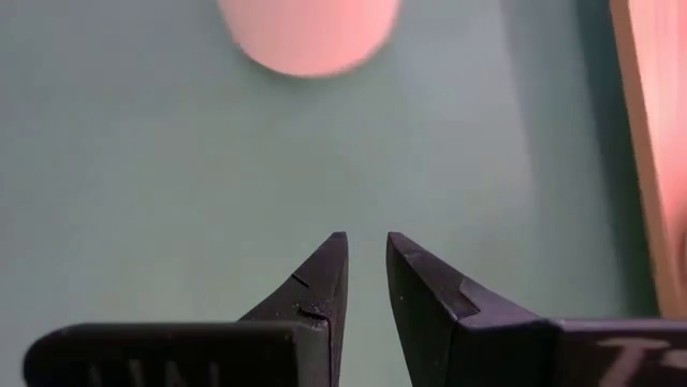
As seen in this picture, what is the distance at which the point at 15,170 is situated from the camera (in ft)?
0.642

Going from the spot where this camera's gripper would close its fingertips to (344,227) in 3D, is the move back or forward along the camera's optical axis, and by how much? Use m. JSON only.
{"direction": "forward", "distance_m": 0.125}

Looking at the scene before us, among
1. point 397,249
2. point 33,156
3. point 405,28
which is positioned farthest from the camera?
point 405,28

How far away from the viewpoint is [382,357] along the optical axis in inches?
9.47

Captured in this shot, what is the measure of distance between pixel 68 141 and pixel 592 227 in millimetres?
373

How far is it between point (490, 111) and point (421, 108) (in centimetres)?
5.5

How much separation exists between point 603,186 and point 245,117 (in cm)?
28.2

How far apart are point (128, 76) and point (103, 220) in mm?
88

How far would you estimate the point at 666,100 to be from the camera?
23.3cm

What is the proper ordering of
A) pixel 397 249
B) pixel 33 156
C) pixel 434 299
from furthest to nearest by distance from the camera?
1. pixel 33 156
2. pixel 397 249
3. pixel 434 299

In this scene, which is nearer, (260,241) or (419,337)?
(419,337)

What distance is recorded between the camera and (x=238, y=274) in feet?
0.723

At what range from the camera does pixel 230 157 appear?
22.0cm

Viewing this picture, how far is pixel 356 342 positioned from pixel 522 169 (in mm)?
177

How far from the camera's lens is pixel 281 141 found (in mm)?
226

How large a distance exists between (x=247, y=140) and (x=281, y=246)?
0.072 meters

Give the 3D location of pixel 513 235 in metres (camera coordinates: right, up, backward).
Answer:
(0.128, -0.031, -0.261)

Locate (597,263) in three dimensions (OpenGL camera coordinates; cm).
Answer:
(20.4, -5.6, -27.6)

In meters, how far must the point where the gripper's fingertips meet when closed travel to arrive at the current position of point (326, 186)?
0.127

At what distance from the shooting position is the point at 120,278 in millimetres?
206

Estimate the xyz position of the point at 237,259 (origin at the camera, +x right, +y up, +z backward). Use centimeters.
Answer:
(-6.8, -4.1, -22.0)

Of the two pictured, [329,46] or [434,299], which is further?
[329,46]

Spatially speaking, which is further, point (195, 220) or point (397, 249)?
point (195, 220)

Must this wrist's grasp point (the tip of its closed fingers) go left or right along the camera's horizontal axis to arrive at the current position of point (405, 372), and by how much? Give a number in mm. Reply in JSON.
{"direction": "right", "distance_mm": 32}

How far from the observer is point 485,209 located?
0.257 metres

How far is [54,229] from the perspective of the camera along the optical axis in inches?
7.84

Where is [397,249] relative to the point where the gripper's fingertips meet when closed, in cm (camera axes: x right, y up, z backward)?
(0.4, 0.4, 1.6)
